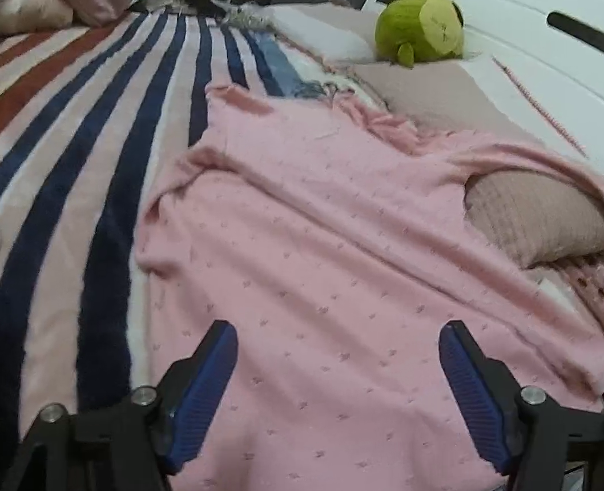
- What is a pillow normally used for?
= A pillow is normally used to support the head while resting or sleeping.
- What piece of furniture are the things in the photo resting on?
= A bed
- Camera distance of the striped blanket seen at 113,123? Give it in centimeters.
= 35.7
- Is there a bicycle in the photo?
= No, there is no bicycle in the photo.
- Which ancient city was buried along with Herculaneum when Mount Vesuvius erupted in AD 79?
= Pompeii was buried by the eruption of Mount Vesuvius in AD 79.
